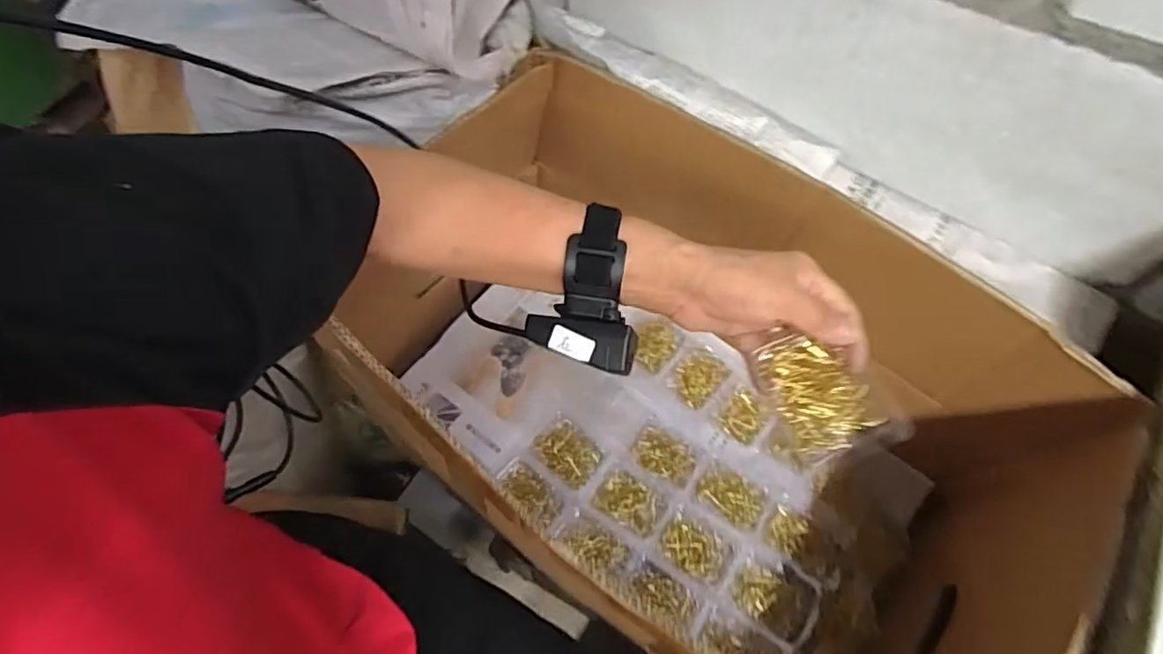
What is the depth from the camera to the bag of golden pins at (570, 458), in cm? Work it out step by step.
Edge pixels: (543, 431), (593, 474)
True size across the view ≈ 7.4 cm
Size in the image = √((593 - 543)² + (474 - 431)²) = 66 px
Focal length ≈ 620 px
Depth = focal length × true size / size in the image = 620 × 7.4 / 66 = 69.5 cm
